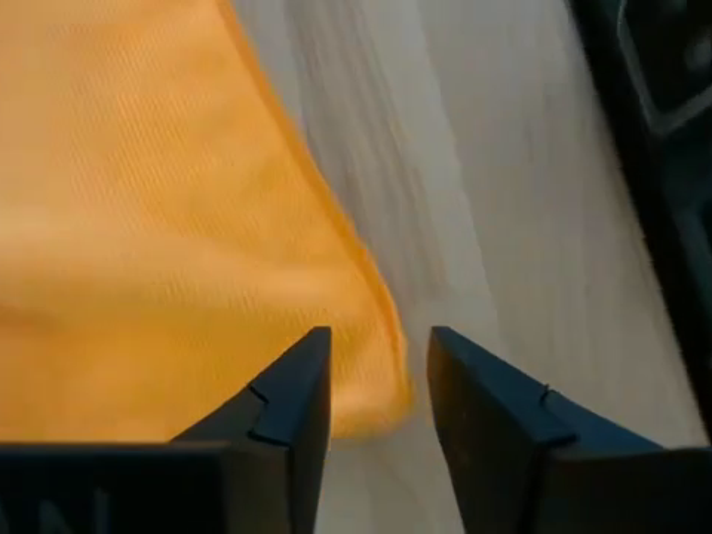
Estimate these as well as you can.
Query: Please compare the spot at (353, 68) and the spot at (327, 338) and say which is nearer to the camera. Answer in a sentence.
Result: That's the spot at (327, 338).
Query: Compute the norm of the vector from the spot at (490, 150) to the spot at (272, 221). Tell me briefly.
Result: 0.074 m or so.
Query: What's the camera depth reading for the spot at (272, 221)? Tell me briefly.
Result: 0.152 m.
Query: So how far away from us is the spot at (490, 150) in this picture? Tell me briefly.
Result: Looks like 0.158 m.
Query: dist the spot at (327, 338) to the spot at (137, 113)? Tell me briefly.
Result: Looks like 0.115 m.
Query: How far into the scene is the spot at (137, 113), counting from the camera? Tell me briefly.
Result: 0.161 m, roughly.
